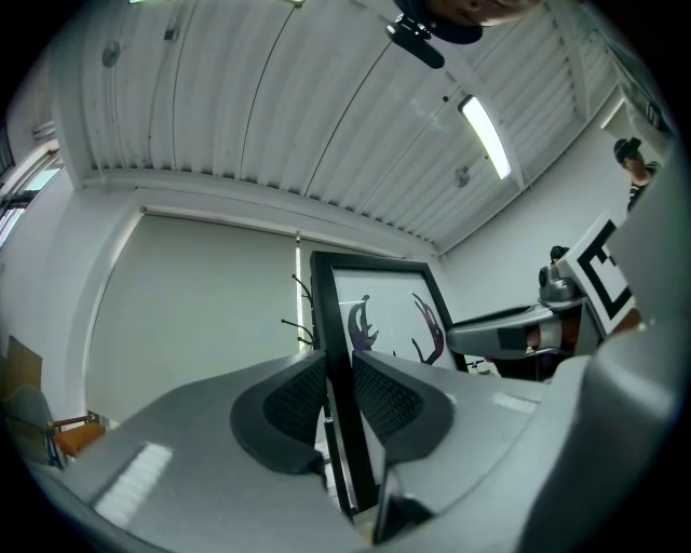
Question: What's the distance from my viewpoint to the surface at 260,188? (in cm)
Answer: 144.6 centimeters.

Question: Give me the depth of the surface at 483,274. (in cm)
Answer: 220.7 centimeters.

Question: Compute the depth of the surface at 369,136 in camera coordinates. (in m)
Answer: 1.220 meters.

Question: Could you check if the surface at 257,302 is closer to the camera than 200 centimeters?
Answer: Yes.

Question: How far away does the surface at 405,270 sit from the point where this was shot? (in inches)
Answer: 6.7 inches.

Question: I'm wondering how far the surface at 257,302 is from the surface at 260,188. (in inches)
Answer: 44.8 inches.

